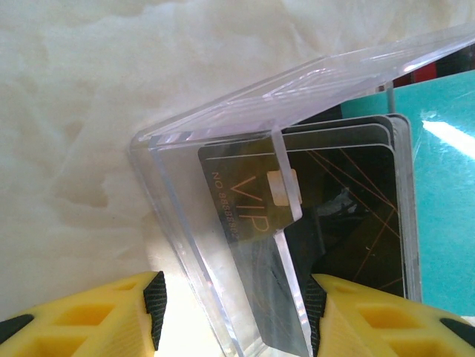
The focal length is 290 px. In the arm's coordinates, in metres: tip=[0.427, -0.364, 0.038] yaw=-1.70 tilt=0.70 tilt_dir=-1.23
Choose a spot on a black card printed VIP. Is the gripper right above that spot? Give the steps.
Black card printed VIP: at (349, 216)
Spot straight below the gripper: (203, 265)
Error right in the image ≈ 0.015 m
Error up in the image ≈ 0.028 m
Image right, in the arm's axes = (cos(yaw), sin(yaw)) = (cos(-1.70), sin(-1.70)) = (-0.129, -0.992)
Image up, in the arm's axes = (-sin(yaw), cos(yaw)) = (0.992, -0.129)
Move = error right * image right + error up * image up = 0.015 * (-0.129, -0.992) + 0.028 * (0.992, -0.129) = (0.026, -0.018) m
New position = tip + move = (0.427, -0.364) + (0.026, -0.018) = (0.453, -0.382) m
Length of the move = sqrt(0.026^2 + (-0.018)^2) = 0.032 m
Lined up (within 0.02 m)? 0.032 >= 0.02, so no
